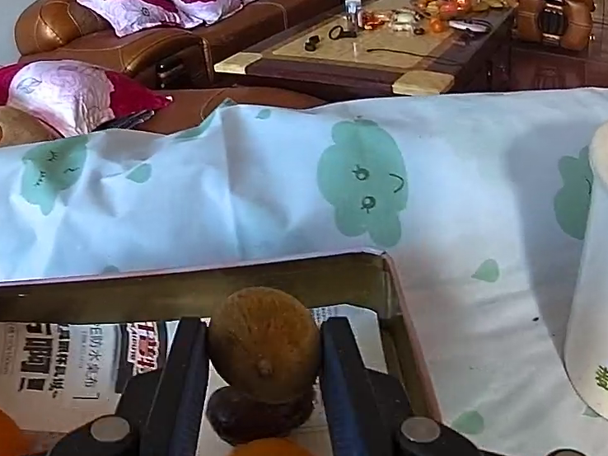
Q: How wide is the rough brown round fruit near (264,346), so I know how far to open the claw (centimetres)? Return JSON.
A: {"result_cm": 2.6}
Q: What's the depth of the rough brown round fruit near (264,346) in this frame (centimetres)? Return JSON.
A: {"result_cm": 10.9}
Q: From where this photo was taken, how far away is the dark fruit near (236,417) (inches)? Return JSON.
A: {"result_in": 6.1}
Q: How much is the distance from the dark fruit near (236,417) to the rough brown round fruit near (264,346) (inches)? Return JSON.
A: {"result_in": 2.4}
